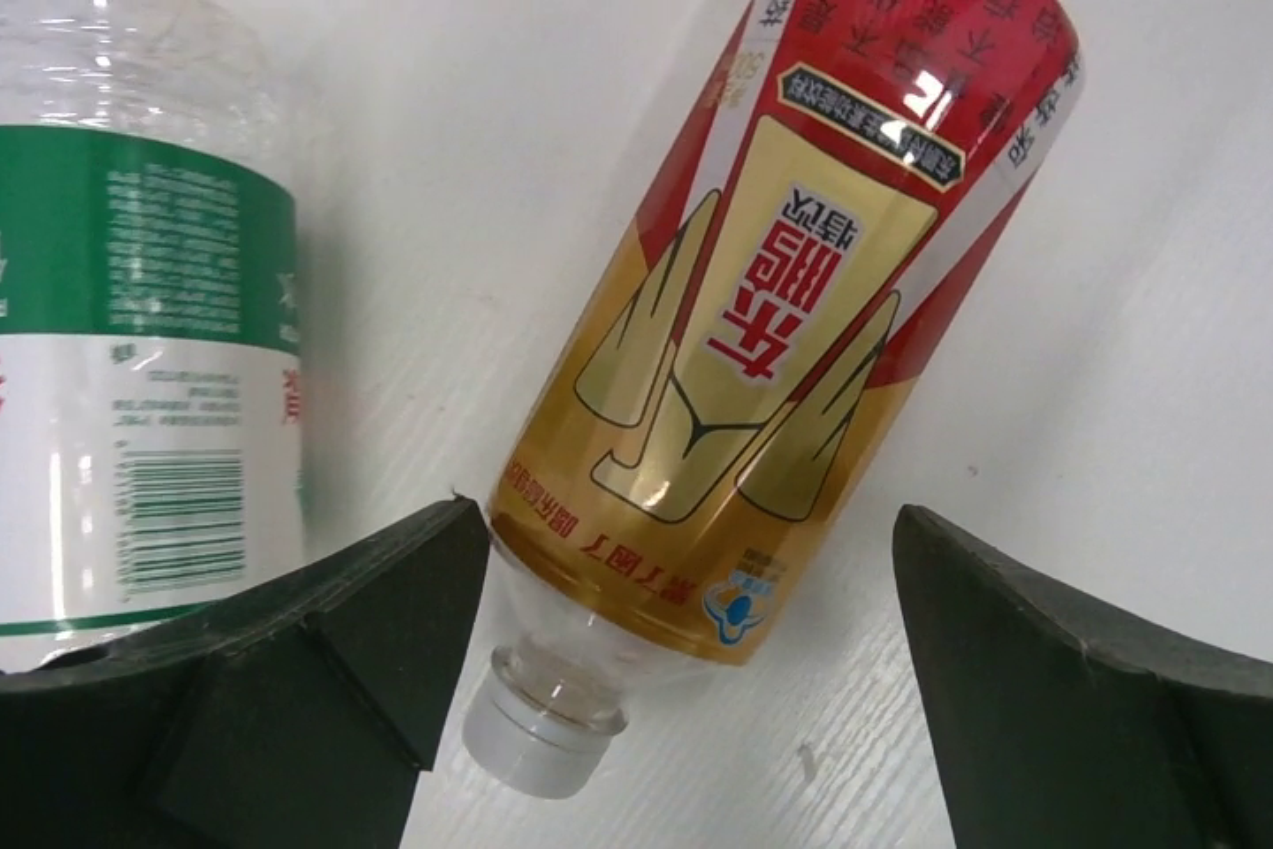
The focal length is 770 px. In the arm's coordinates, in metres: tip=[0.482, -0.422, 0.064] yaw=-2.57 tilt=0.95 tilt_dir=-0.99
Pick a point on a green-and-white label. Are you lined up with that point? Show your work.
Green-and-white label: at (124, 313)
Where the gripper would land if lowered vertically: (686, 518)
Error right in the picture ≈ -0.104 m
Error up in the picture ≈ 0.037 m
Picture right, in the arm's axes = (cos(yaw), sin(yaw)) = (cos(-2.57), sin(-2.57)) = (-0.841, -0.541)
Picture up, in the arm's axes = (-sin(yaw), cos(yaw)) = (0.541, -0.841)
Move = error right × picture right + error up × picture up = -0.104 × (-0.841, -0.541) + 0.037 × (0.541, -0.841) = (0.107, 0.025) m
Target = tip + move = (0.482, -0.422) + (0.107, 0.025) = (0.589, -0.397) m
Length of the move = √(0.107² + 0.025²) = 0.110 m
Lined up (within 0.02 m)? 0.110 ≥ 0.02, so no
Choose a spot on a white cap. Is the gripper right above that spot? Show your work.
White cap: at (531, 747)
Where the gripper would land if lowered vertically: (686, 518)
Error right in the picture ≈ -0.031 m
Error up in the picture ≈ -0.046 m
Picture right, in the arm's axes = (cos(yaw), sin(yaw)) = (cos(-2.57), sin(-2.57)) = (-0.841, -0.541)
Picture up, in the arm's axes = (-sin(yaw), cos(yaw)) = (0.541, -0.841)
Move = error right × picture right + error up × picture up = -0.031 × (-0.841, -0.541) + (-0.046) × (0.541, -0.841) = (0.001, 0.055) m
Target = tip + move = (0.482, -0.422) + (0.001, 0.055) = (0.483, -0.367) m
Length of the move = √(0.001² + 0.055²) = 0.055 m
Lined up (within 0.02 m)? 0.055 ≥ 0.02, so no
